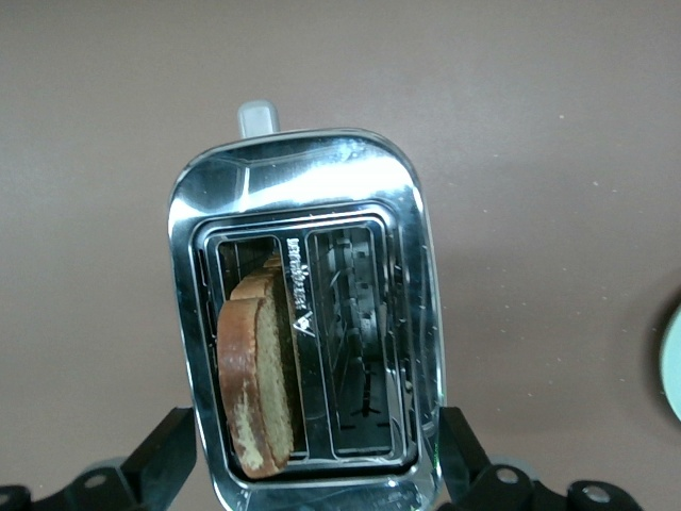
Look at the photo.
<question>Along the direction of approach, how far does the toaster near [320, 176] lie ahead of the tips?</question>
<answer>6.9 centimetres</answer>
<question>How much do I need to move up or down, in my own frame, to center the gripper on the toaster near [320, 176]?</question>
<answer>10.2 centimetres up</answer>
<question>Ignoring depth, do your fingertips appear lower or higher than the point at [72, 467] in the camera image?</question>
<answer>higher</answer>
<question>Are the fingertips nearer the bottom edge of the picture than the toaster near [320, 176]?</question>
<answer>yes</answer>
